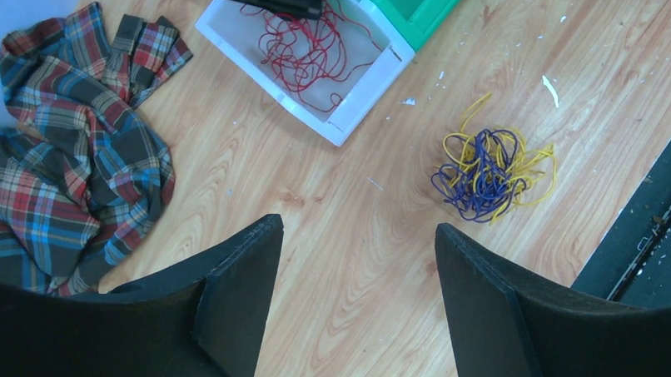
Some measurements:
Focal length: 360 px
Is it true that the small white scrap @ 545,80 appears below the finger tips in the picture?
no
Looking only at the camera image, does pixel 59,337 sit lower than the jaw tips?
yes
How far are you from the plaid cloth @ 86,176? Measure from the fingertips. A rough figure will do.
44 centimeters
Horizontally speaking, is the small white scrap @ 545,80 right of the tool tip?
yes
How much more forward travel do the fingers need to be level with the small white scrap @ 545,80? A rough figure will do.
22 centimeters
